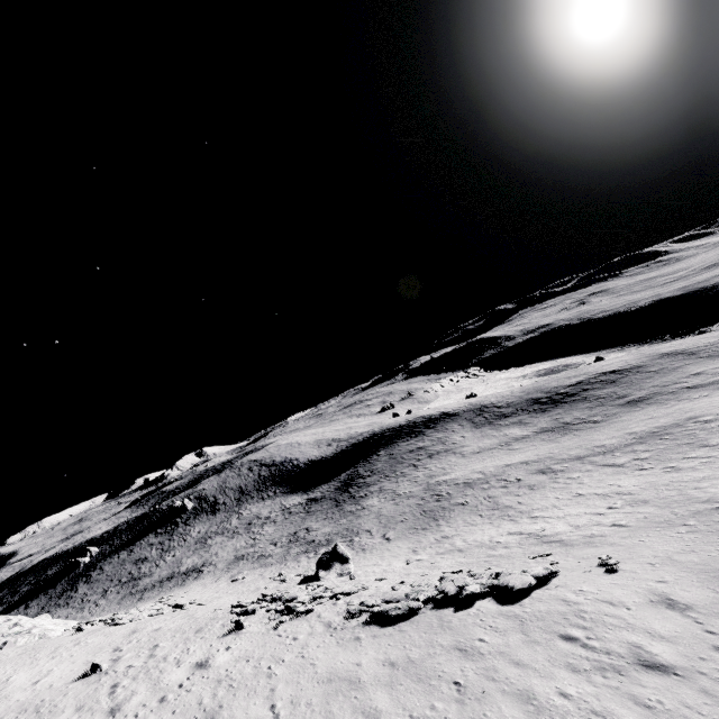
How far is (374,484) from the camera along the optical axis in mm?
58812

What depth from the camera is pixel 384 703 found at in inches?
426

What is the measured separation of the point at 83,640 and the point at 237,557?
116 ft

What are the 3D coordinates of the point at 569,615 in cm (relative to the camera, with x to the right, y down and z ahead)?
(736, 898, 1263)

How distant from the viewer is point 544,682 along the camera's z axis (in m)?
10.1

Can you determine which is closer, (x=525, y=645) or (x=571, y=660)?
(x=571, y=660)

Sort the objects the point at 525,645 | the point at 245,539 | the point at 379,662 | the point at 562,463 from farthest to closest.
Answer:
the point at 245,539 > the point at 562,463 > the point at 379,662 > the point at 525,645

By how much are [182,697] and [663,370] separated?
6945 cm

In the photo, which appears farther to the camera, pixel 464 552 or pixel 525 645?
pixel 464 552

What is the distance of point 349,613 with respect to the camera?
17375 millimetres

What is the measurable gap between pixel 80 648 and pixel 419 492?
33295mm

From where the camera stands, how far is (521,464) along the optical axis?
40.9m

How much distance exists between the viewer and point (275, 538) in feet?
190

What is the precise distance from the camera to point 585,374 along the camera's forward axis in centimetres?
7050

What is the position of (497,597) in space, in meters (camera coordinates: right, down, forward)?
(5.92, 10.22, 15.46)

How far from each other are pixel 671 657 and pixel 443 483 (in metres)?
35.1

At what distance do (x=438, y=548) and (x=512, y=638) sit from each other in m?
17.2

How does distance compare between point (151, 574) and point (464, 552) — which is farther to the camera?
point (151, 574)

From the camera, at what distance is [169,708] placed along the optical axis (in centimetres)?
1319

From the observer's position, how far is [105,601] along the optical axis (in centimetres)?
6253

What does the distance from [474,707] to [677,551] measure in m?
11.4

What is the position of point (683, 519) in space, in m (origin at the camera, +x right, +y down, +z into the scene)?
(15.79, 7.80, 17.52)

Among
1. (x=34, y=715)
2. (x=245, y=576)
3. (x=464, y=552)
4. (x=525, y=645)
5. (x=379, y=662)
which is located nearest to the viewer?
(x=525, y=645)
